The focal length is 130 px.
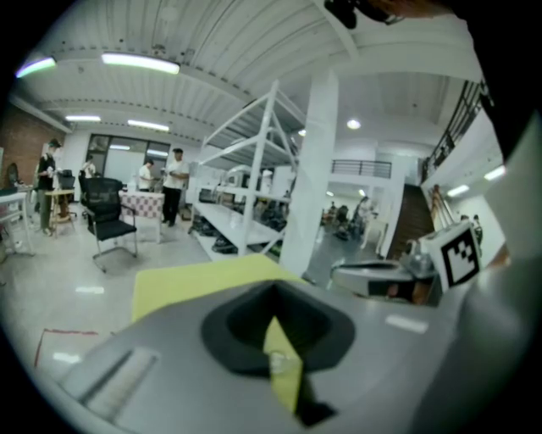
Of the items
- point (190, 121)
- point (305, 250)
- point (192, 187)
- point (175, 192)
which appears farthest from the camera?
point (192, 187)

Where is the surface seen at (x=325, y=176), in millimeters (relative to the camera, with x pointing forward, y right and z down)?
(1111, 508, -374)

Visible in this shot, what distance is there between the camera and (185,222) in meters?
2.995

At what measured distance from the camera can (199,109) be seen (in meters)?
2.353

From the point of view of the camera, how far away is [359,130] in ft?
16.086

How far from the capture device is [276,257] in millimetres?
1508

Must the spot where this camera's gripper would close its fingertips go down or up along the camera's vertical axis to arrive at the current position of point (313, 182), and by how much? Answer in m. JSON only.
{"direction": "up", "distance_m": 0.345}

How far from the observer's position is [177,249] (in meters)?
1.654

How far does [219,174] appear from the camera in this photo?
5.283 metres

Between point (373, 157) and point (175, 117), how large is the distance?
8.259m

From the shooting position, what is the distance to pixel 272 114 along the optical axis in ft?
2.749

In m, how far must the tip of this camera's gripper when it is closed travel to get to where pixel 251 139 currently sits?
1.056

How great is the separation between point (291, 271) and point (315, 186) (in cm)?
81.5

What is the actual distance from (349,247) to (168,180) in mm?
4351

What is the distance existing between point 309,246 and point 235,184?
3.068 ft

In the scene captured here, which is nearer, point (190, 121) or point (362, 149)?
point (190, 121)

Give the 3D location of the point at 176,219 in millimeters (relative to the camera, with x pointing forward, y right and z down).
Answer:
(3018, -2578, 88)

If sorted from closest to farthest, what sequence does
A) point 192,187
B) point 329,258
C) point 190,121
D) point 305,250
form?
point 305,250 → point 329,258 → point 190,121 → point 192,187

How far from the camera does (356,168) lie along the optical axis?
18.541 feet

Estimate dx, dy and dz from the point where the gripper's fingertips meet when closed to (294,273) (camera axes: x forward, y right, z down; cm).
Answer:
(106.5, 21.7, 50.0)

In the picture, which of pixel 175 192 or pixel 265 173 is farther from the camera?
pixel 265 173

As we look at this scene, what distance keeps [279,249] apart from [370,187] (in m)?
6.428

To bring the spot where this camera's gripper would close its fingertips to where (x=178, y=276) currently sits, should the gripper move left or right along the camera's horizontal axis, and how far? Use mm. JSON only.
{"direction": "left", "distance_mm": 368}

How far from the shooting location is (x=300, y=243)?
3.700ft

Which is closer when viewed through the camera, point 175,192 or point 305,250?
point 305,250

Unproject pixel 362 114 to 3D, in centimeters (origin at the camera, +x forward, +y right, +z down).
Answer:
(382.4, 386.2, -430.2)

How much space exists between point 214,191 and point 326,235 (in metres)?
3.289
